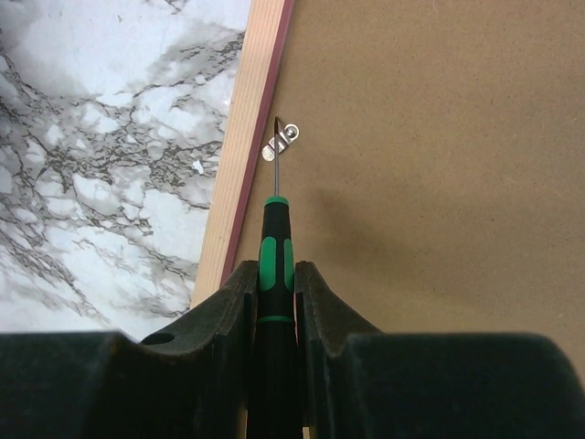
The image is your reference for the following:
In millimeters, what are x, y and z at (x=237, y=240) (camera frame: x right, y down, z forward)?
(-32, 11, 198)

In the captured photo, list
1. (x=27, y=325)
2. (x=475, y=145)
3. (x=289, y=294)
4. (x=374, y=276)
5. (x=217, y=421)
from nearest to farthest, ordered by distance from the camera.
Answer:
(x=217, y=421) < (x=289, y=294) < (x=475, y=145) < (x=374, y=276) < (x=27, y=325)

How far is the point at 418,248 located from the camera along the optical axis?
0.552 ft

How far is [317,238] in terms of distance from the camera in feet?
0.60

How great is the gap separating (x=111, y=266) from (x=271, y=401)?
19.8 centimetres

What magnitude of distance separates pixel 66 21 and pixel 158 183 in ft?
0.36

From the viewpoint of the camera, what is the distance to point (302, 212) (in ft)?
0.60

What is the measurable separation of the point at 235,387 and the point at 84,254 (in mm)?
228

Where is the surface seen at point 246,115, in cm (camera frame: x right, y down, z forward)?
(-2.3, -5.0, 17.0)

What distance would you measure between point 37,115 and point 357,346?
282 millimetres

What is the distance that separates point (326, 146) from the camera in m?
0.17

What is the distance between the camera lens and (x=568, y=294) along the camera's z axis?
15.5cm

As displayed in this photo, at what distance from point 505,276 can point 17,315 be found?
0.36 m

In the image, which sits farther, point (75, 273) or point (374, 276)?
point (75, 273)

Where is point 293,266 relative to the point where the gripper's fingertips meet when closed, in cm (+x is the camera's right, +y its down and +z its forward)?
(0.6, -0.3, -1.9)

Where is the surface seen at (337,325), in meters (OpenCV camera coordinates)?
(0.010, 0.023, 0.080)

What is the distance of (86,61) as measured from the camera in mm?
214

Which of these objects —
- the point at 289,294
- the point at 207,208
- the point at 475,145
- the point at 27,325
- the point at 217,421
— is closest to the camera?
the point at 217,421

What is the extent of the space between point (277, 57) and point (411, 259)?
114 mm

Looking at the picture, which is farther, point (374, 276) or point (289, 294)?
point (374, 276)

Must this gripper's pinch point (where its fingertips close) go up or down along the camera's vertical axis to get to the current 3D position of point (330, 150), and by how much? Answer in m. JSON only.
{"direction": "up", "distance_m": 0.053}

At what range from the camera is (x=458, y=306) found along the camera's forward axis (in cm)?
16.9

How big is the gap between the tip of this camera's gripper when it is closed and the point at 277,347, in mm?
50

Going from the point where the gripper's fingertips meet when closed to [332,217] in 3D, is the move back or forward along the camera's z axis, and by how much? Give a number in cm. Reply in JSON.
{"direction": "forward", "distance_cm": 2.9}

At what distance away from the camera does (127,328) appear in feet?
0.84

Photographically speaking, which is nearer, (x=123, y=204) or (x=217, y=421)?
(x=217, y=421)

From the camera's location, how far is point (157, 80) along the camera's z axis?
0.659 feet
